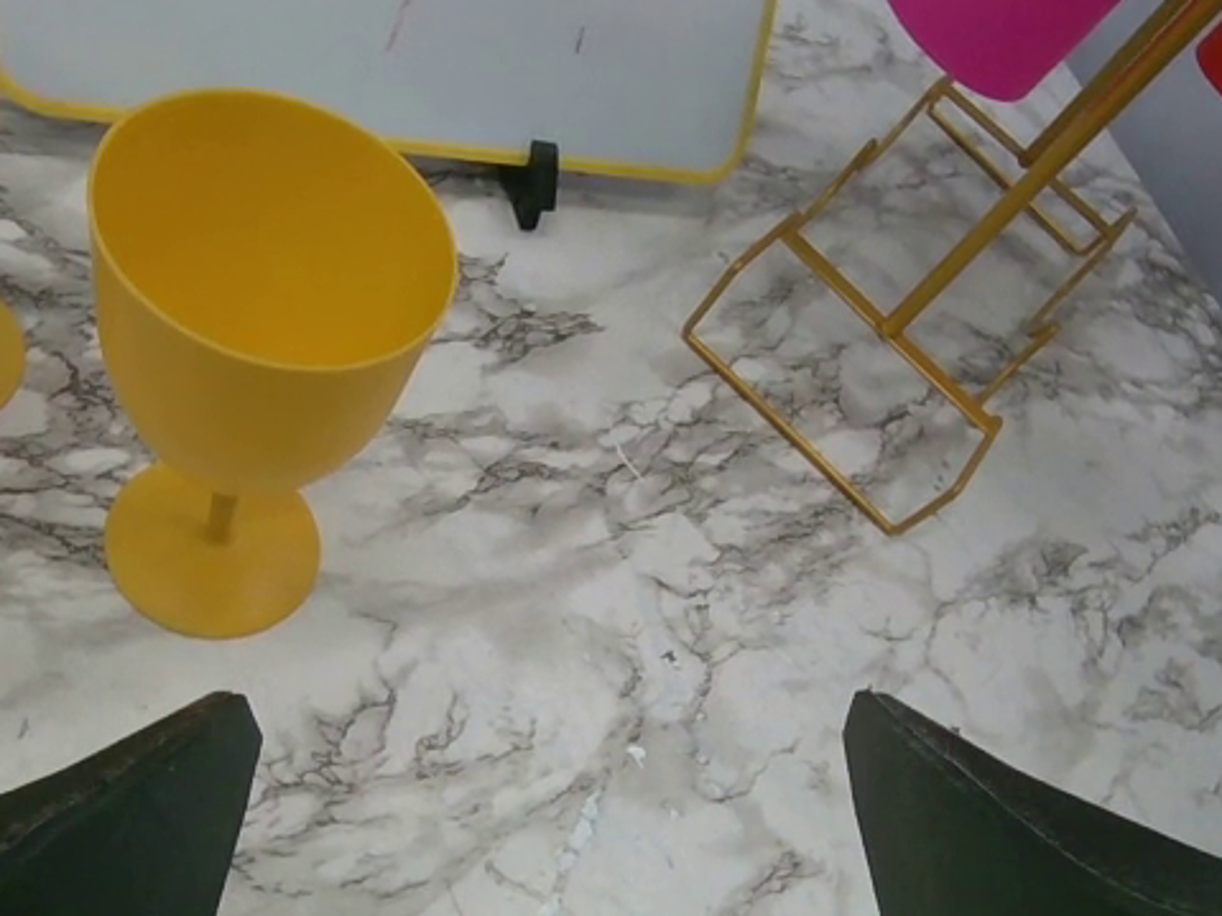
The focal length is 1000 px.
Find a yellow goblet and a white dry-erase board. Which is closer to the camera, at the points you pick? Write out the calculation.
Yellow goblet: at (271, 251), depth ≈ 27.7 cm
White dry-erase board: at (623, 65), depth ≈ 47.5 cm
Depths: 27.7 < 47.5
Answer: yellow goblet
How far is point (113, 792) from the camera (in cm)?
10.6
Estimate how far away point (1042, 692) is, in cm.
51.0
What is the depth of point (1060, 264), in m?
0.688
